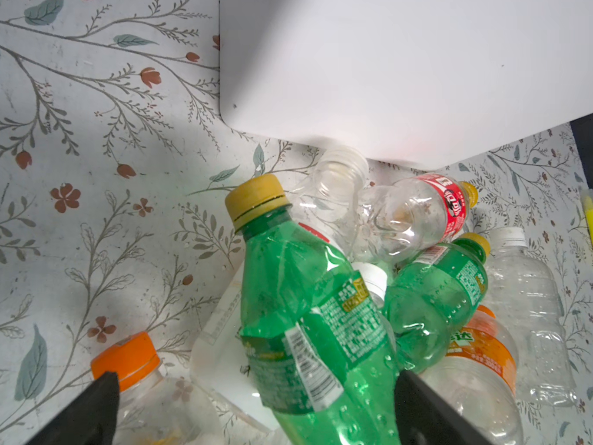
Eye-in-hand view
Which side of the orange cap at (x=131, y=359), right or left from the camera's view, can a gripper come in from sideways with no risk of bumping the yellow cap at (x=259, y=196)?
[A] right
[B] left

B

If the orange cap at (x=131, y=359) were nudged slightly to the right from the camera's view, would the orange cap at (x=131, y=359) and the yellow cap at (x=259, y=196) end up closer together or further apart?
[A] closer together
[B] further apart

A

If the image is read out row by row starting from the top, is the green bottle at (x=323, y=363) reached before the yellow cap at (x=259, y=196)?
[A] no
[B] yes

A

